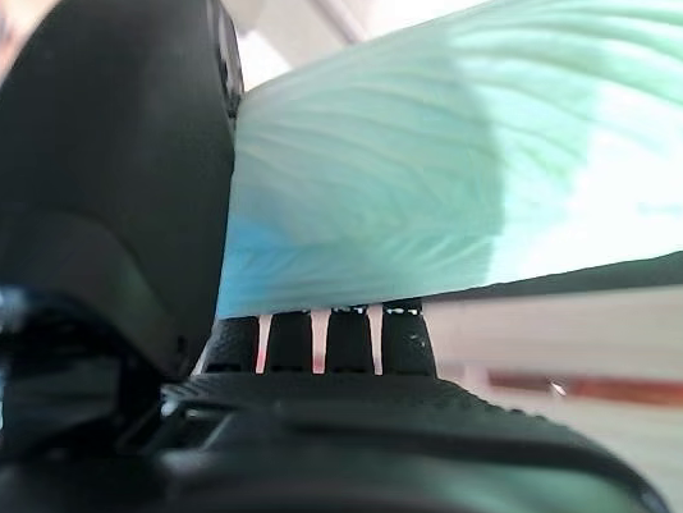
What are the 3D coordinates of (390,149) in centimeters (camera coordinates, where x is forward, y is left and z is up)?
(9.2, -1.1, 2.5)

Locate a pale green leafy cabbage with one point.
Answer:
[495,173]

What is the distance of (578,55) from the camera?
88 millimetres

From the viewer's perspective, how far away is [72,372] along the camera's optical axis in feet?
0.156

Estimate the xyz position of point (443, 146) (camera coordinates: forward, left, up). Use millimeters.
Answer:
(92, -23, 25)

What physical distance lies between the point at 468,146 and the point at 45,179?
0.082 meters

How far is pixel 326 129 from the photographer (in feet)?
0.303

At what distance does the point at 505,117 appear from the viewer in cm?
9.1

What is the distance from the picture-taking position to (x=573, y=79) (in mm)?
88

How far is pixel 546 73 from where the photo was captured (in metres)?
0.089

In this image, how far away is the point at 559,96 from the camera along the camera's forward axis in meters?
0.089

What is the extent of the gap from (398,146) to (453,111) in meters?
0.014

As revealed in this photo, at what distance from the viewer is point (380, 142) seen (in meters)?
0.092
